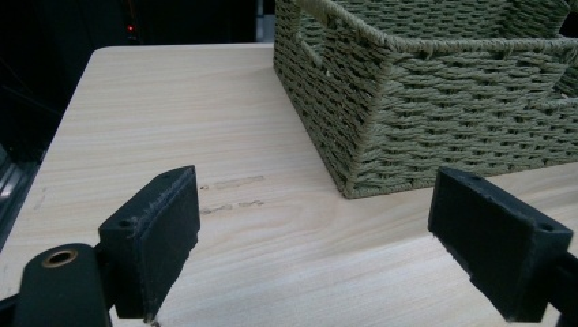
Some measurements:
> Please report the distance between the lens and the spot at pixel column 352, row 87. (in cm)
21 centimetres or so.
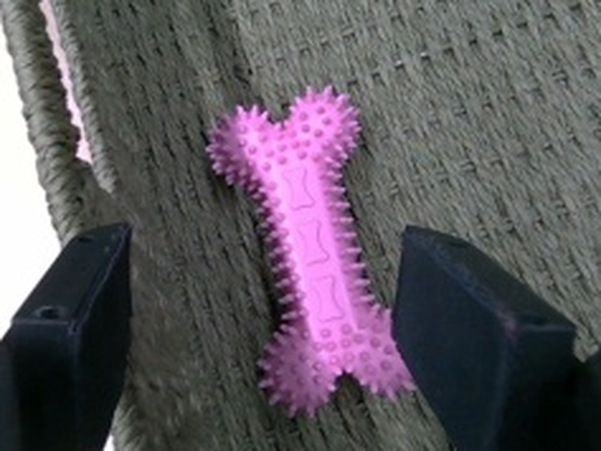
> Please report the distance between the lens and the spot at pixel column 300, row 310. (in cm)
20 centimetres or so.
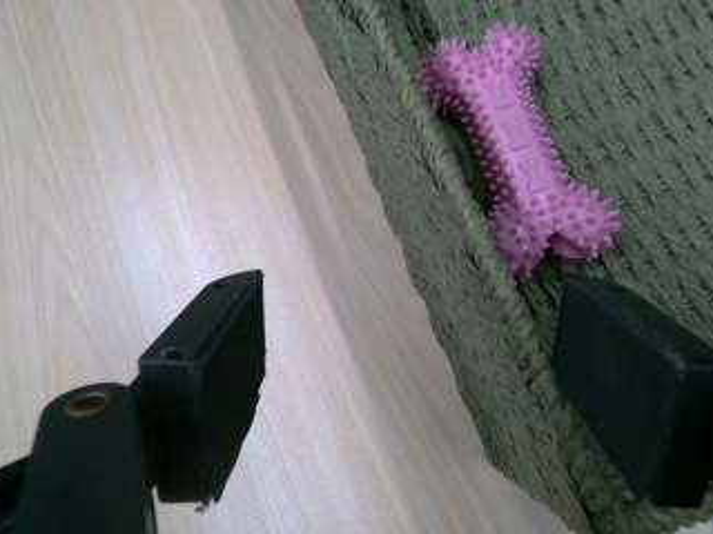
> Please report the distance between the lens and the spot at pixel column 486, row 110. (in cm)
21 centimetres or so.
